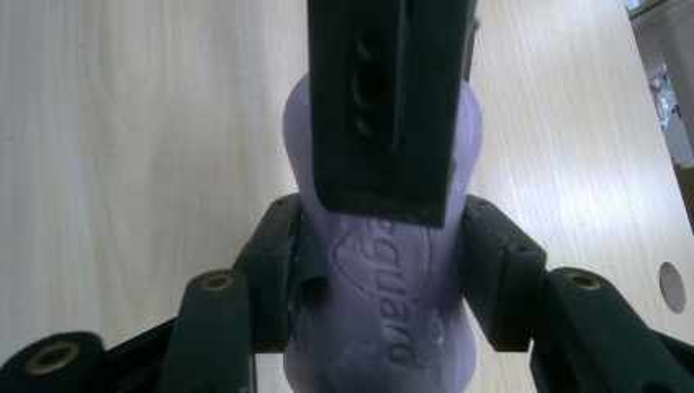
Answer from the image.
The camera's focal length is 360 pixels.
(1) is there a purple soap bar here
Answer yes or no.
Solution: Yes
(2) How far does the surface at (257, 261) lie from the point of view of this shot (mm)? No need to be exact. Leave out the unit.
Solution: 68
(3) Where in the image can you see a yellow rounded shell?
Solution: Not in the image
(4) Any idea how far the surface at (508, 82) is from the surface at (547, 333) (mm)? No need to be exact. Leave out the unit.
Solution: 275
